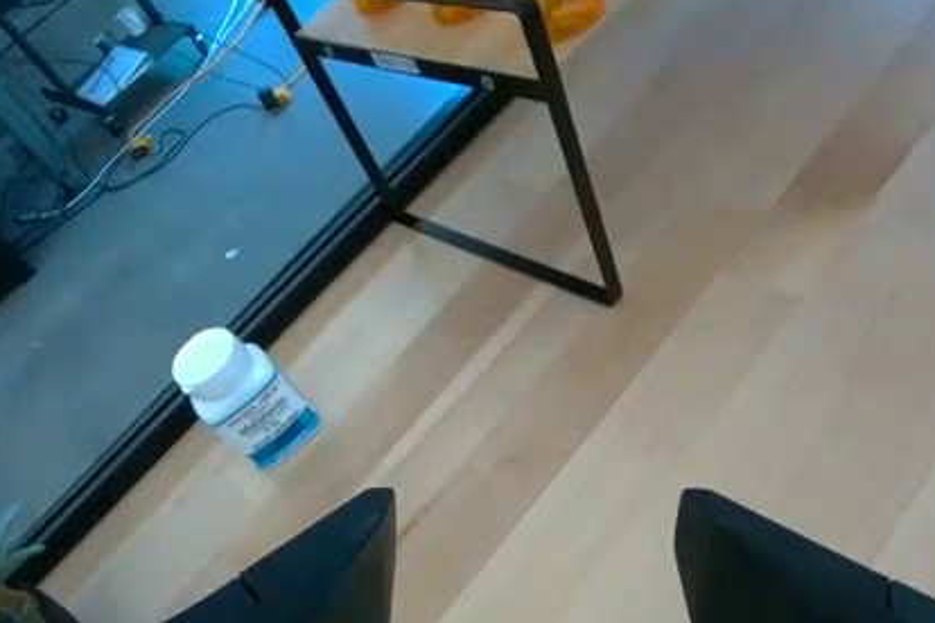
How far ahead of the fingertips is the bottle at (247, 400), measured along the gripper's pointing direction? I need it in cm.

28.6 cm

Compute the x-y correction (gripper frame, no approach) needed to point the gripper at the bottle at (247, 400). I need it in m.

0.134 m left, then 0.080 m down

